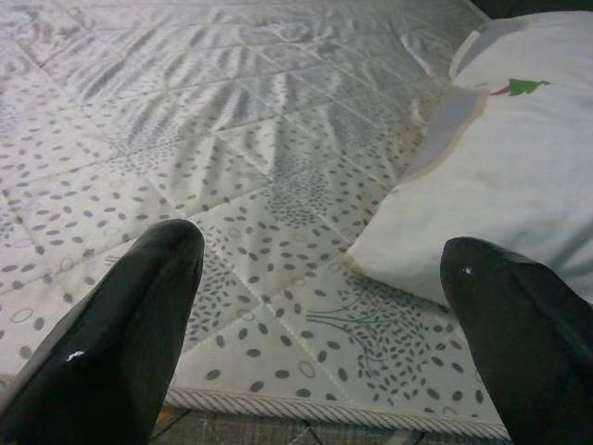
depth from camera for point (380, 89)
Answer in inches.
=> 22.9in
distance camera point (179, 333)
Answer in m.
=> 0.086m
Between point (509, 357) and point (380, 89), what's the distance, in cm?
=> 56.5cm
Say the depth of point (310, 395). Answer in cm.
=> 22.6cm
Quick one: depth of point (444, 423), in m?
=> 0.230m
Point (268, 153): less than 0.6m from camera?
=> Yes
